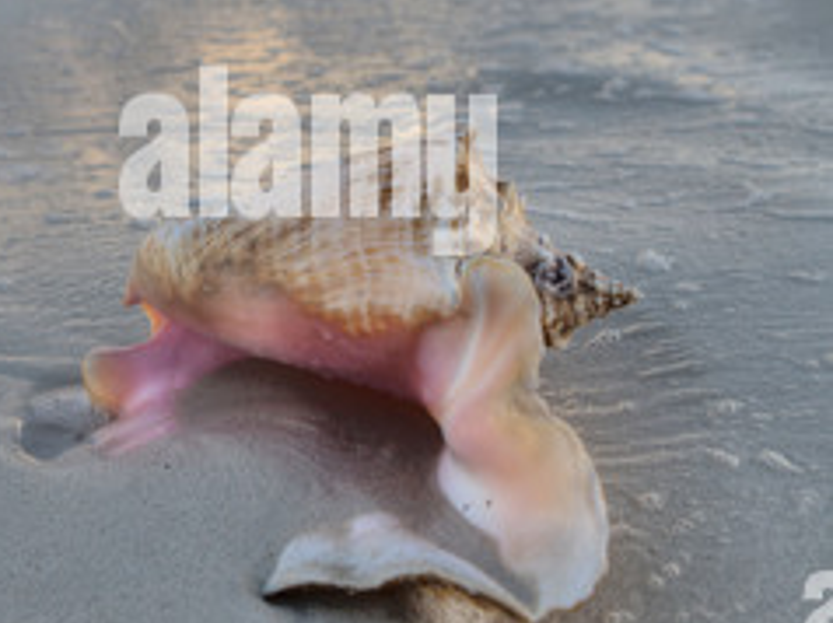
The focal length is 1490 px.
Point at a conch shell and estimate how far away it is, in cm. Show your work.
Pixel: (400, 355)
Edge pixels: (148, 243), (603, 509)
Size in the image = √((603 − 148)² + (509 − 243)²) = 527 px
Physical size ≈ 18.5 cm
Depth = focal length × physical size / size in the image = 1490 × 18.5 / 527 = 52.3 cm
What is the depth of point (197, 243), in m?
0.56
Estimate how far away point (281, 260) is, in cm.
54.3
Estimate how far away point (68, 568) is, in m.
0.49
